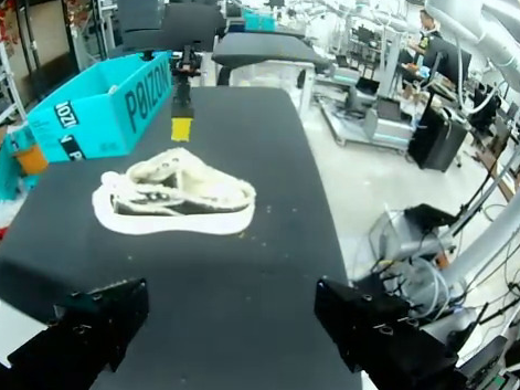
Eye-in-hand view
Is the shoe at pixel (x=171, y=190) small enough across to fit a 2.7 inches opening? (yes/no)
no
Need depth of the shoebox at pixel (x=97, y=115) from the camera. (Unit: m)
0.403
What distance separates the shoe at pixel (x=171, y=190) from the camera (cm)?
29.4
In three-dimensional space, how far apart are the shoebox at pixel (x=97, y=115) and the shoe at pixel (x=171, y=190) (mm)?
280
